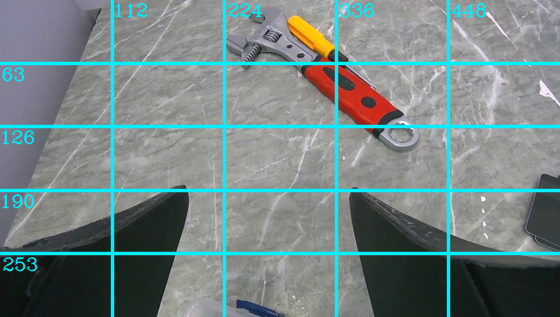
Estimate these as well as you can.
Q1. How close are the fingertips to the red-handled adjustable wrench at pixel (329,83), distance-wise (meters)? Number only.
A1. 0.168

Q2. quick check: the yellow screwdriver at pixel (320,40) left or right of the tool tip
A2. right

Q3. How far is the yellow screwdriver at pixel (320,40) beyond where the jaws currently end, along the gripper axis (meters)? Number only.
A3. 0.219

